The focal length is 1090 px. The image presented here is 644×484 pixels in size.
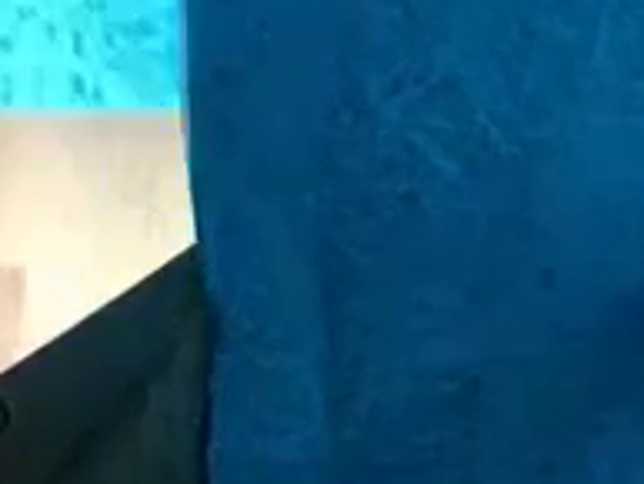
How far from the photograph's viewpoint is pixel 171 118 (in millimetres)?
282

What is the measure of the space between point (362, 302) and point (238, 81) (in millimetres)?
22

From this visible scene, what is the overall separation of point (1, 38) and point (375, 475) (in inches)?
6.13

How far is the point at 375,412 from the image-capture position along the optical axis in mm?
99

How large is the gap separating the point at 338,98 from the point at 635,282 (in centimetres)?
3.2

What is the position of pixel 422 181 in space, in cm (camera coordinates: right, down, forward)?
(0.9, -0.6, 9.8)

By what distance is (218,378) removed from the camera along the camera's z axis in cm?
9.8

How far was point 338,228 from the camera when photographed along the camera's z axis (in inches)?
3.86

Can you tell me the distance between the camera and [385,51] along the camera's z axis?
9.8cm

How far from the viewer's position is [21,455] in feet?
0.226

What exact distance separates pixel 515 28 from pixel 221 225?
0.105 feet

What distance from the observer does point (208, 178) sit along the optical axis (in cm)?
9.8

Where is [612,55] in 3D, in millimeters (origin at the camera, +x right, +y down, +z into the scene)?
(27, -17, 99)

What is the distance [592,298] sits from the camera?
10.0 cm

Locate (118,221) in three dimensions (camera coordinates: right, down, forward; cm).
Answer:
(-5.2, -0.6, 28.9)

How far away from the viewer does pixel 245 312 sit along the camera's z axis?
0.321 ft
